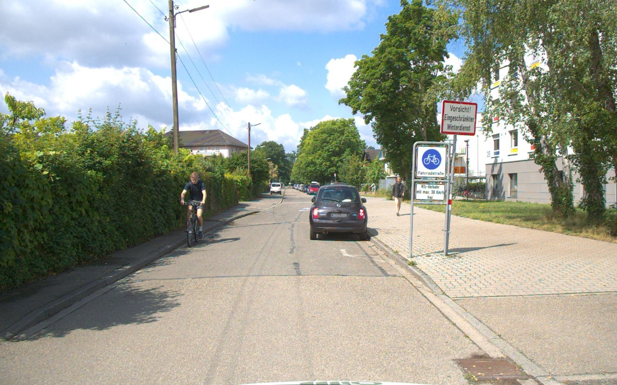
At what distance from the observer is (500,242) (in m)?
11.8

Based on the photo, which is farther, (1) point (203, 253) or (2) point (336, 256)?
(1) point (203, 253)

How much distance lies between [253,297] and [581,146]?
12.0 metres

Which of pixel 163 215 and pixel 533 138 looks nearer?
pixel 163 215

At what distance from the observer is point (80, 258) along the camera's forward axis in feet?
31.7

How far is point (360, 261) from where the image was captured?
1008 centimetres

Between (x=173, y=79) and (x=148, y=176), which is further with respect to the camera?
(x=173, y=79)

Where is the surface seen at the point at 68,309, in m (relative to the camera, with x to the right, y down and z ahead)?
(-3.04, 1.43, 6.45)

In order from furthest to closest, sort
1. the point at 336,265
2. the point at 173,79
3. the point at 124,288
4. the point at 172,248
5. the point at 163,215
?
1. the point at 173,79
2. the point at 163,215
3. the point at 172,248
4. the point at 336,265
5. the point at 124,288

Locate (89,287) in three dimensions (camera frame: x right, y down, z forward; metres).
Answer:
(-3.22, 1.35, 7.46)

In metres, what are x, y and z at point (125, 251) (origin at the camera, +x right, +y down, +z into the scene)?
(-4.21, 1.33, 11.60)

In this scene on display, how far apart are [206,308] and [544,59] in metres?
10.2

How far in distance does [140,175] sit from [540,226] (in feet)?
36.8

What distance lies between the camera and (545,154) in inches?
711

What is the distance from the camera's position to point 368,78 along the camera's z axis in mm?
36406

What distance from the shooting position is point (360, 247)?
12569mm

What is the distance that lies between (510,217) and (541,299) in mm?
12789

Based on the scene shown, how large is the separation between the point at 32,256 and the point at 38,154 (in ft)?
4.96

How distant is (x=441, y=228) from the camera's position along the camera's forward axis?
15955 mm

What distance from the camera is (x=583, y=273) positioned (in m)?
8.03

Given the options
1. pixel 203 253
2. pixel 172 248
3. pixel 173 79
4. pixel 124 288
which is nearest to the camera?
pixel 124 288

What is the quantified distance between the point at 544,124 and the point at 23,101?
1153cm

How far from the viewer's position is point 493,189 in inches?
1764
